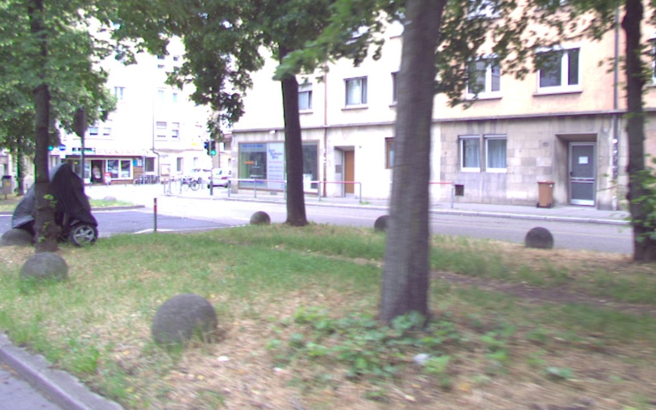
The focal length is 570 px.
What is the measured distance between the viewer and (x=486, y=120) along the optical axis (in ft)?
67.2

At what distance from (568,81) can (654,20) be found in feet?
54.9

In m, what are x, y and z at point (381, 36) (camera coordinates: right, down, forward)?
(0.53, -1.63, 5.54)

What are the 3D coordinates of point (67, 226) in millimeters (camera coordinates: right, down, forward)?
(-4413, 328, 10474)

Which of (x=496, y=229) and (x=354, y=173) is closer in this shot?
(x=496, y=229)

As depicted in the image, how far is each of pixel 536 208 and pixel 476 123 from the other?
4.20m

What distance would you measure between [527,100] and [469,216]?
491 cm

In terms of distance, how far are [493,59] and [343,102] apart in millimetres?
18814

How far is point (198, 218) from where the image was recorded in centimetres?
1833

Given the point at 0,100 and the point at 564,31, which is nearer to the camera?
the point at 564,31

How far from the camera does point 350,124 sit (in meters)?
25.9

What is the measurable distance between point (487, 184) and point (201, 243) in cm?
1355

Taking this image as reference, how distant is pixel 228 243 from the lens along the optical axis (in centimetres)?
960

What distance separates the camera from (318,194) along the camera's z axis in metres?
28.2

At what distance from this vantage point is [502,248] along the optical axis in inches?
339

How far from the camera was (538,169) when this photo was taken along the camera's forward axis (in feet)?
62.6

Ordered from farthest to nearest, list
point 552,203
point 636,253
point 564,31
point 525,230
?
point 552,203, point 525,230, point 636,253, point 564,31

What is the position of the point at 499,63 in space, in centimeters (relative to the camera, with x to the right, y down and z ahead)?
(245, -196, 779)

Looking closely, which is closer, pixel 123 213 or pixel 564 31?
pixel 564 31

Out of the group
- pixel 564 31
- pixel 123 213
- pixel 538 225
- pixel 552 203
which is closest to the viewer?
pixel 564 31

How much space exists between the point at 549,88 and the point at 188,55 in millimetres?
12042

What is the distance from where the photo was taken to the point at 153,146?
2259 inches

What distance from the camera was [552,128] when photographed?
1855cm
